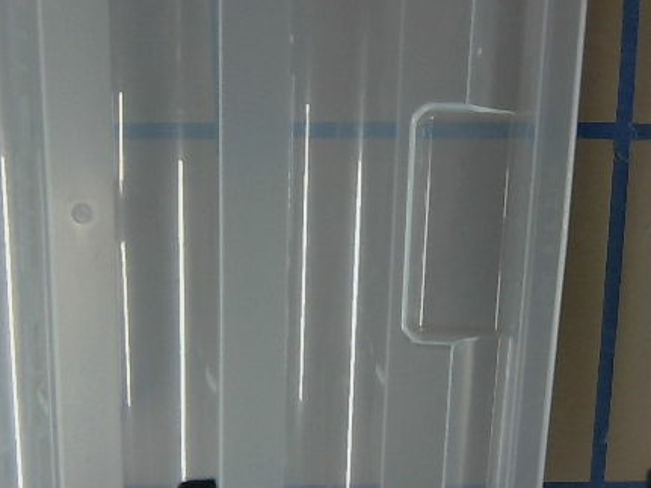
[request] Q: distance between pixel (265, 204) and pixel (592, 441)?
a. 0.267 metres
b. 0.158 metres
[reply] a
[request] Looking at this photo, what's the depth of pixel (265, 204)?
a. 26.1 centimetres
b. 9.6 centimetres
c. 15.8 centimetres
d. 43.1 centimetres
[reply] d
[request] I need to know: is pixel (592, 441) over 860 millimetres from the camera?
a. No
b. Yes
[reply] a
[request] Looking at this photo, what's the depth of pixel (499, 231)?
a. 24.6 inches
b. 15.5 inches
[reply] b
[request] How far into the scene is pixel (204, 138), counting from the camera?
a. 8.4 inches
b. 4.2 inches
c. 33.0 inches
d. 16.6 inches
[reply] d
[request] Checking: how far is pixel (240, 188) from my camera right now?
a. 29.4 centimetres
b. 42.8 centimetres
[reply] b
